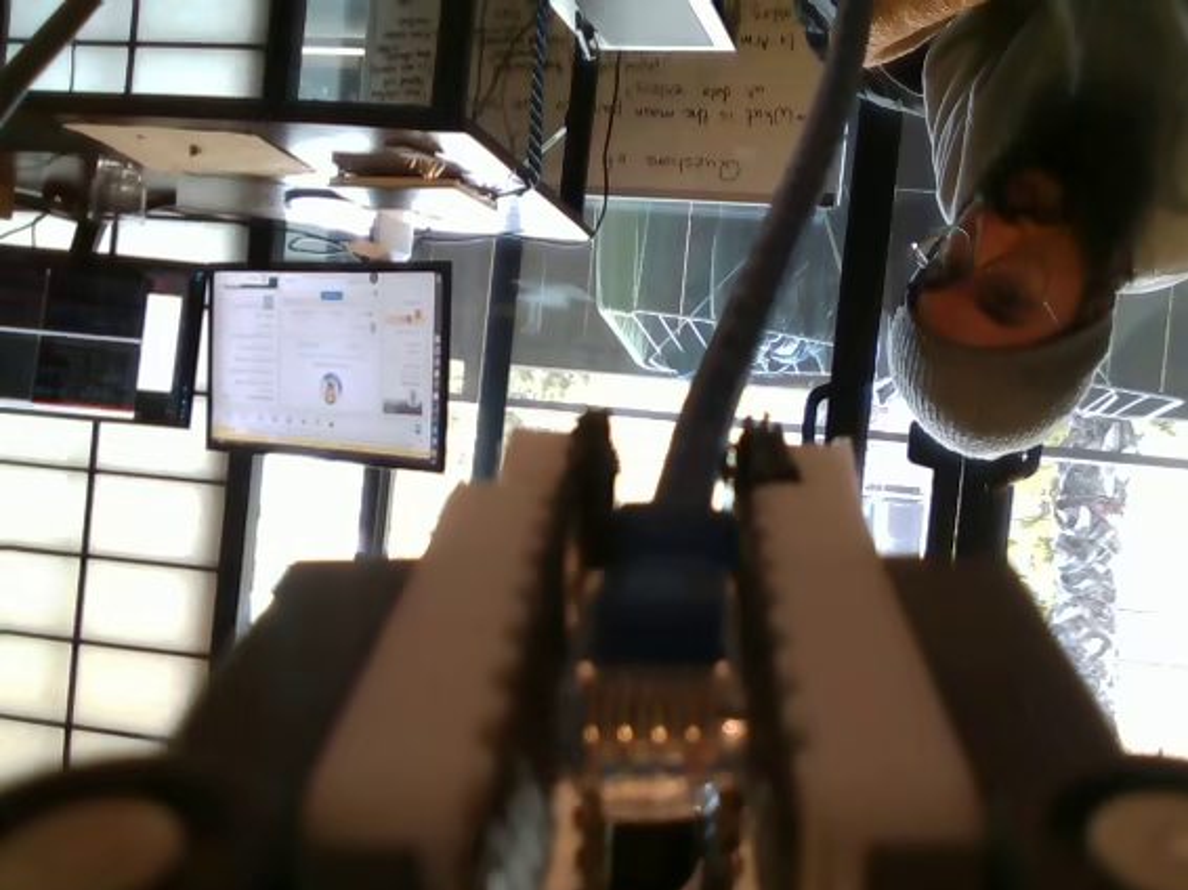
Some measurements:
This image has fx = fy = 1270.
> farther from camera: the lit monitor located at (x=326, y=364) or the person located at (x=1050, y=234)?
The lit monitor
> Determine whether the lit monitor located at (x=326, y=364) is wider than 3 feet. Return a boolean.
False
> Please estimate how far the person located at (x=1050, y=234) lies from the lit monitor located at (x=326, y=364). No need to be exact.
~4 feet
